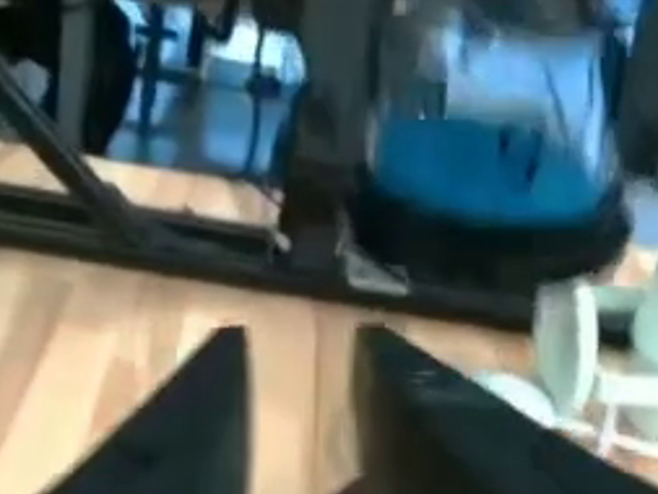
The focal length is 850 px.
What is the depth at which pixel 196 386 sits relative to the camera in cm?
8.5

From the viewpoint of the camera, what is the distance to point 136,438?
0.238ft

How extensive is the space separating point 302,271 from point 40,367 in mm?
220

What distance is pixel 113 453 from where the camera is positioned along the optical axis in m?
0.070

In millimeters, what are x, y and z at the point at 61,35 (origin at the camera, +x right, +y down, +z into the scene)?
(-554, -438, 1678)

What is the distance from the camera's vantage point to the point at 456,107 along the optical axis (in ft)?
0.501

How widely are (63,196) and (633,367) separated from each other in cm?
45.7

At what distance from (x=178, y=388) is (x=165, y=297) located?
0.559m

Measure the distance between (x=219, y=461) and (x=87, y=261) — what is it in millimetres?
609

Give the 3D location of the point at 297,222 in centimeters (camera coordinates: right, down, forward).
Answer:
(-2.6, -1.9, 65.4)

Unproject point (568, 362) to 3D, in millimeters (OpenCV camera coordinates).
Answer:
(154, 75, 573)

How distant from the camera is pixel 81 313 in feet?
1.956

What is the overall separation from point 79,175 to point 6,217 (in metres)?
0.090

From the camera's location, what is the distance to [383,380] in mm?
92

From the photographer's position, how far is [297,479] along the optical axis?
50.3 cm

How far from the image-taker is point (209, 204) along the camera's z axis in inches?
29.56

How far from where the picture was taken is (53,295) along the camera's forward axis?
1.992 ft
